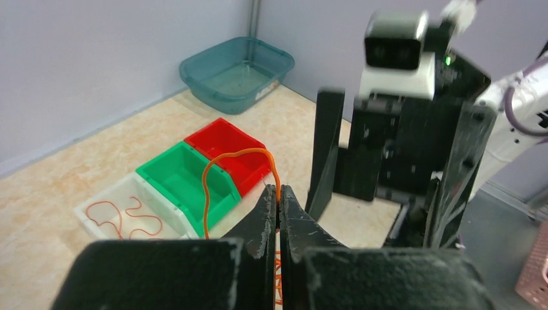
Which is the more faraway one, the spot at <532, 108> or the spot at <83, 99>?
I think the spot at <83, 99>.
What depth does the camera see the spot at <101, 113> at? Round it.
Estimated at 71 cm.
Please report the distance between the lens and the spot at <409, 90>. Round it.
That's 23 cm.
